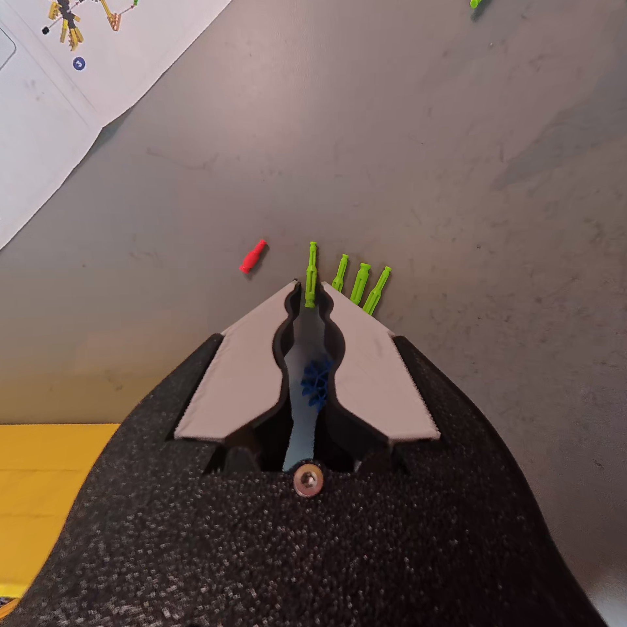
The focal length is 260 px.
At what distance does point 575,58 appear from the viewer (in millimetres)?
129

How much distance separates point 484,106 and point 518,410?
168 millimetres

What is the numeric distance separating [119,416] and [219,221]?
0.147 m

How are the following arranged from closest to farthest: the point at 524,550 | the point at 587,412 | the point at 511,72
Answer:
1. the point at 524,550
2. the point at 511,72
3. the point at 587,412

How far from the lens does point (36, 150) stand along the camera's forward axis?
0.155 m

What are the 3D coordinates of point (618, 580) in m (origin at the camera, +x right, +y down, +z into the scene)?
(0.191, 0.167, 0.165)

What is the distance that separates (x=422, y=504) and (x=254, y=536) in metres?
0.031

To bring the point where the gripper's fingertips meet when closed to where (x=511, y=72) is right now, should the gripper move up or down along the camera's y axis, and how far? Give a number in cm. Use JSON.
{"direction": "up", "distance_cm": 10.6}

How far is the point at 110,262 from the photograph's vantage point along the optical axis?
0.163m

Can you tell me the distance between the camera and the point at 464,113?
0.136m

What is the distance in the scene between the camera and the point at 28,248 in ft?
0.542

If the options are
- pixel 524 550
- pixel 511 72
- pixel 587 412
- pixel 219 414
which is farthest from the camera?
pixel 587 412

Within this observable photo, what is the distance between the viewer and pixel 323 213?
0.490 ft

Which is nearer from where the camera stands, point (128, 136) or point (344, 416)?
point (344, 416)

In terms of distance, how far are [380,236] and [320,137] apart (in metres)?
0.063

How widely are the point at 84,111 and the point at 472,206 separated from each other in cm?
22.5

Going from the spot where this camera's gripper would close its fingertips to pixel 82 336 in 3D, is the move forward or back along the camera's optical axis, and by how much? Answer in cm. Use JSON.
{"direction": "forward", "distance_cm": 1.9}

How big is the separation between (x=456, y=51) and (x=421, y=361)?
159mm

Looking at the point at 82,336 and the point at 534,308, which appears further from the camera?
the point at 82,336

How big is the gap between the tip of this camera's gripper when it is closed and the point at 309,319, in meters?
0.019

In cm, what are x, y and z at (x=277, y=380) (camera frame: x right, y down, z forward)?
(-1.1, 2.0, 7.9)

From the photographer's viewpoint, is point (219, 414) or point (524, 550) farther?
point (219, 414)

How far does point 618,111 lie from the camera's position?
13.1 centimetres

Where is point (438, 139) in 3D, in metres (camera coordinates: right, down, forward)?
(0.066, -0.092, 0.139)

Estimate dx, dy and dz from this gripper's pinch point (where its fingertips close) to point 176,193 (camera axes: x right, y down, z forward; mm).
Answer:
(-80, -56, 1)

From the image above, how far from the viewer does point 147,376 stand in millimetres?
172

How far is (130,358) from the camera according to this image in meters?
0.171
